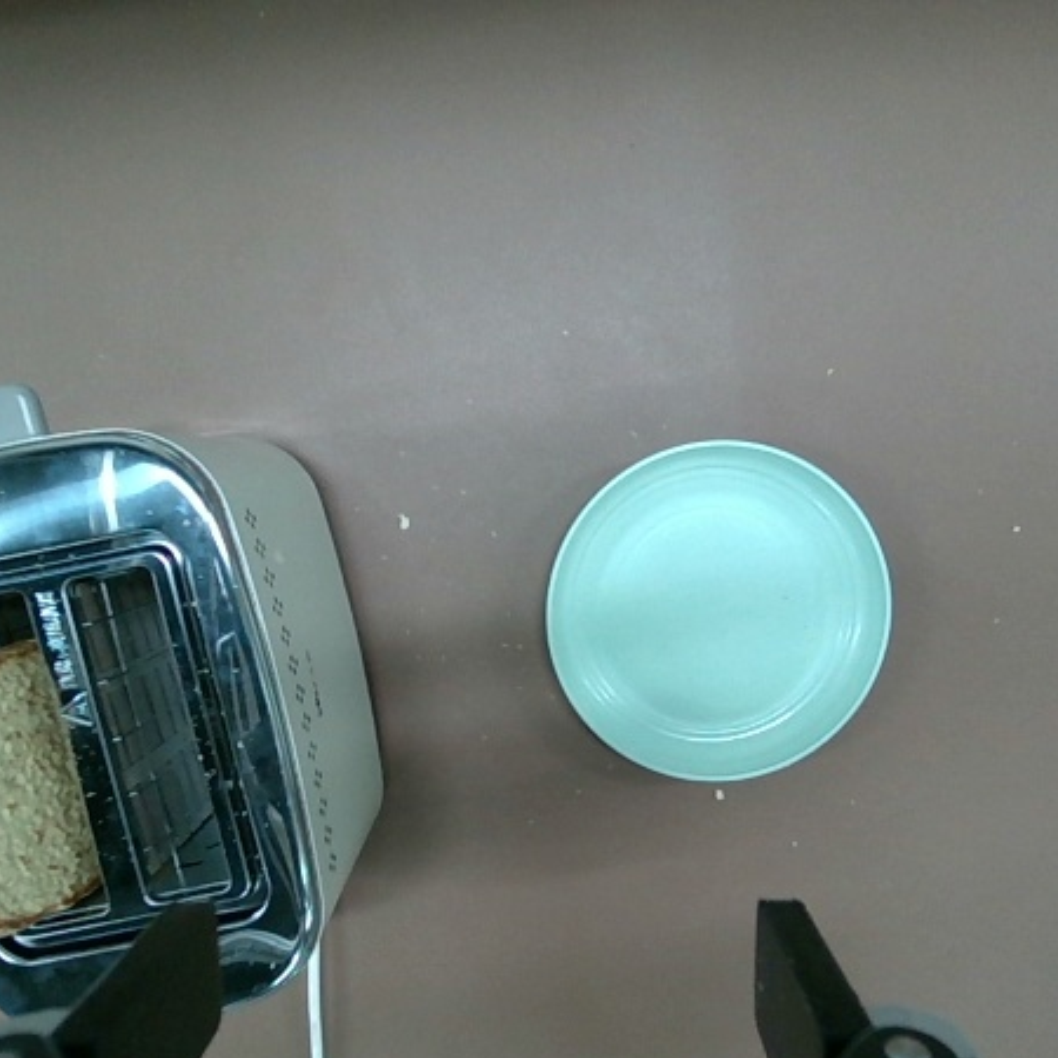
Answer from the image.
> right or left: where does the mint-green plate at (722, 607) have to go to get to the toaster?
left
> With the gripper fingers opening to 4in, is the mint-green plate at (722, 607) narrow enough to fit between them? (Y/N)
N
